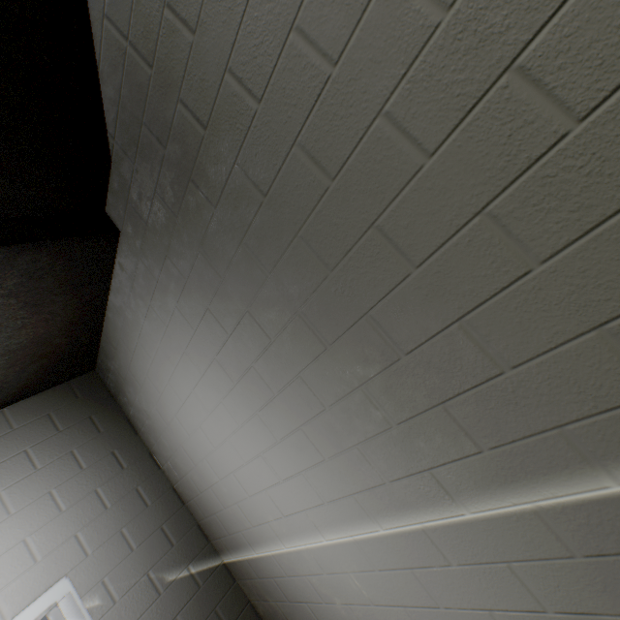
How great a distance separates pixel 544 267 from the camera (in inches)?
25.7

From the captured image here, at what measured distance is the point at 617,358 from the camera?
0.63m

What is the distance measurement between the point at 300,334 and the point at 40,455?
2.30 meters

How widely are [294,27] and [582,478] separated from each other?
1317 mm

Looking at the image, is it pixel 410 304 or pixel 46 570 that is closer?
pixel 410 304

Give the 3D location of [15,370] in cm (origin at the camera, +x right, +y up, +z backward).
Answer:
(-186, -38, -196)

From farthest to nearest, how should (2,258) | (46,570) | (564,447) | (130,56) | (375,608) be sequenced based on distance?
(46,570) → (375,608) → (2,258) → (130,56) → (564,447)

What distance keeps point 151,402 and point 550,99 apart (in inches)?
96.3

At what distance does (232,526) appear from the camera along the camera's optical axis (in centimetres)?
204

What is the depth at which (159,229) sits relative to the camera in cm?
143

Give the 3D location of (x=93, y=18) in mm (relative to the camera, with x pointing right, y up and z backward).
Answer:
(-853, 1147, -1222)

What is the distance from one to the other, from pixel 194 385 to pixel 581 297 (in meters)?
1.67

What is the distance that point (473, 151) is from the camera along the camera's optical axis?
26.0 inches

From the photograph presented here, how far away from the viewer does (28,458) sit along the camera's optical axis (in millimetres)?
2113

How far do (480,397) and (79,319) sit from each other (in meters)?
2.25

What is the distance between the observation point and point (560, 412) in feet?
2.37

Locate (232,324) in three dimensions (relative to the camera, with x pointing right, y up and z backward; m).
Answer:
(-0.33, -0.06, -1.34)

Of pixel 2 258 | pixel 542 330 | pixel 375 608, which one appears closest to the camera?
pixel 542 330

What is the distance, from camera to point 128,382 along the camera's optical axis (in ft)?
7.52

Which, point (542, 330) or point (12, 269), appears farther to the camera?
point (12, 269)

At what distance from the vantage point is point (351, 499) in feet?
4.13

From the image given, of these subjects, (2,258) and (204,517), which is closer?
(2,258)

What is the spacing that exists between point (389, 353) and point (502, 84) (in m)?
0.67
